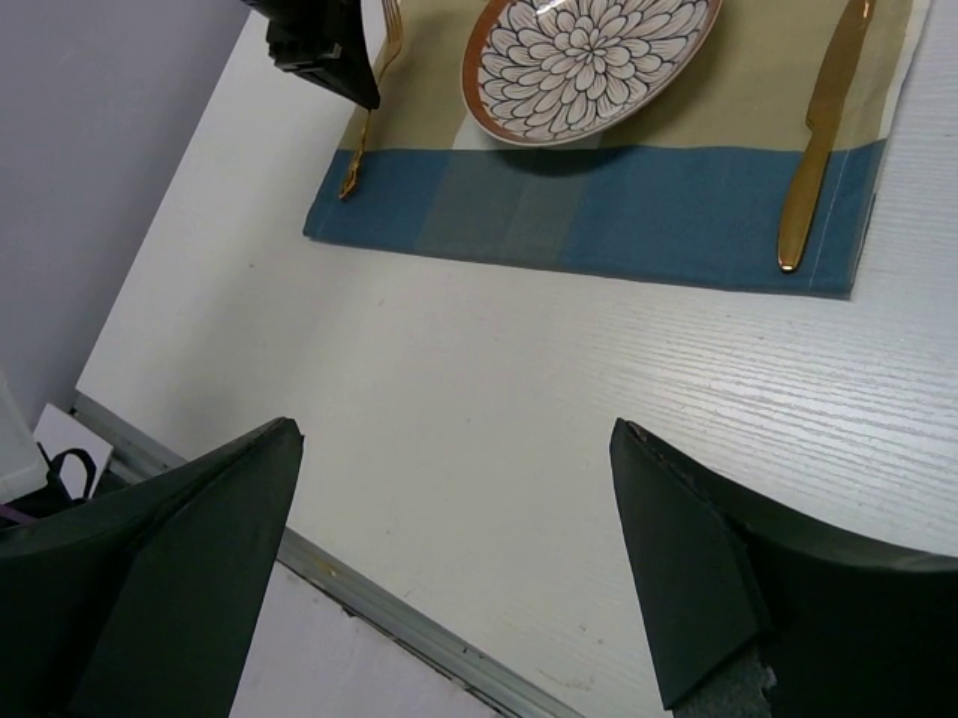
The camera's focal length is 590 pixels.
How far should the end effector advance along its axis to be level with the plate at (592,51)? Answer: approx. 40.2 centimetres
Is the plate leftward or rightward of the gripper? Answer: right
